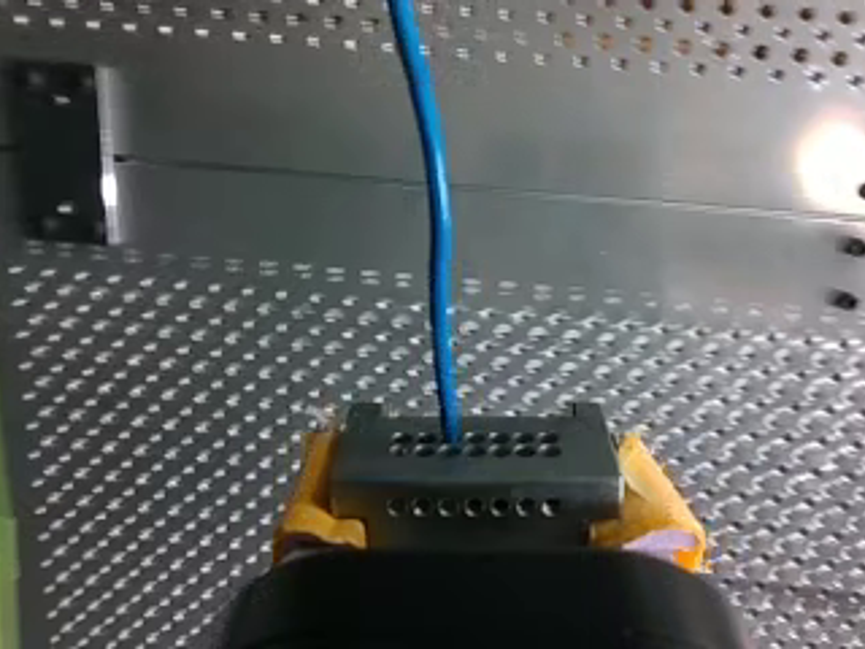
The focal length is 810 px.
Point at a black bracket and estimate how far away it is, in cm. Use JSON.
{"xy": [52, 93], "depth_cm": 44.8}
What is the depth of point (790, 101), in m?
0.425
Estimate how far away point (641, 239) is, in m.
0.453
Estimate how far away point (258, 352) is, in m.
0.491
